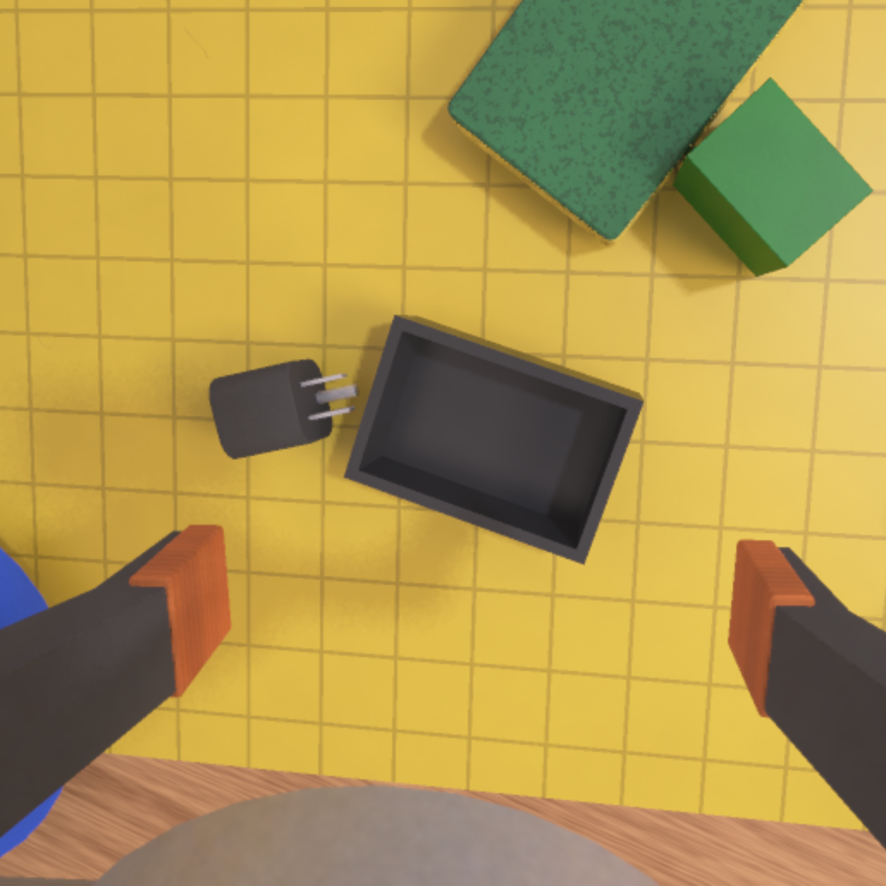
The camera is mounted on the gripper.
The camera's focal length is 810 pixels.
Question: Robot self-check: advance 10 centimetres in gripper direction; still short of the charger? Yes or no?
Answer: yes

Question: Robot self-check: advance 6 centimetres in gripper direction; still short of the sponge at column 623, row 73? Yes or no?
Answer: yes

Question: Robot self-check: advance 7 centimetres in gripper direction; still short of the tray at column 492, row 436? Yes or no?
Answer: yes

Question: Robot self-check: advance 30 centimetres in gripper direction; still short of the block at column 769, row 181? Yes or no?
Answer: no

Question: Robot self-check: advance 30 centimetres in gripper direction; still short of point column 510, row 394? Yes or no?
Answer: no

